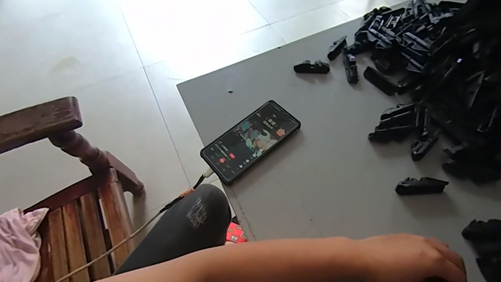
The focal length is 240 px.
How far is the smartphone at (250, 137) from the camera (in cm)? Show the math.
Edges: (211, 169), (284, 109)
Physical span across the line of sight ≈ 16.4 cm
Apparent span = √((284 − 211)² + (169 − 109)²) = 94 px
Depth = focal length × physical span / apparent span = 240 × 16.4 / 94 = 41.9 cm
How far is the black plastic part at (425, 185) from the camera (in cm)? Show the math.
Edges: (396, 186), (448, 184)
Physical span across the line of sight ≈ 7.9 cm
Apparent span = √((448 − 396)² + (186 − 184)²) = 52 px
Depth = focal length × physical span / apparent span = 240 × 7.9 / 52 = 36.5 cm
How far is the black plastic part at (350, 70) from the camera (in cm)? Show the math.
Edges: (348, 53), (354, 84)
Physical span across the line of sight ≈ 6.4 cm
Apparent span = √((354 − 348)² + (84 − 53)²) = 32 px
Depth = focal length × physical span / apparent span = 240 × 6.4 / 32 = 48.0 cm
